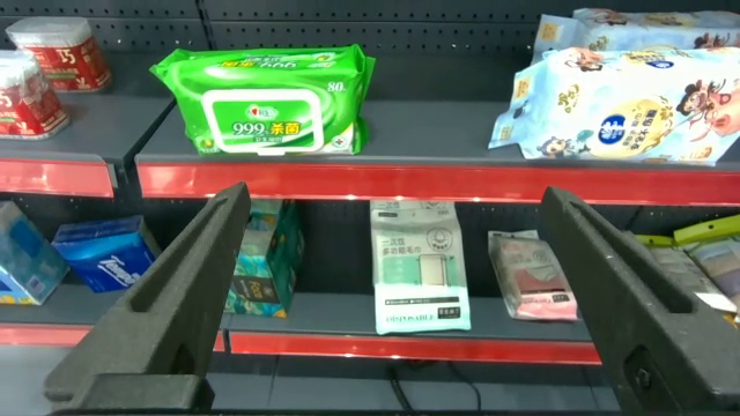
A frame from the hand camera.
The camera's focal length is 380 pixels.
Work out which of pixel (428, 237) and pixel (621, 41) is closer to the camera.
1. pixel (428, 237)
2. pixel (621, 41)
2
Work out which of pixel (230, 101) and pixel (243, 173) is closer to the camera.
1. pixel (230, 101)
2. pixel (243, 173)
1
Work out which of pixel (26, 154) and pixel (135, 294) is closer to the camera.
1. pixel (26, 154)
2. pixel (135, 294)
2
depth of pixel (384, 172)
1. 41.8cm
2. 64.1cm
1
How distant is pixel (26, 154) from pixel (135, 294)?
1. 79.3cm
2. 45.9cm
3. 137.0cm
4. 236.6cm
2
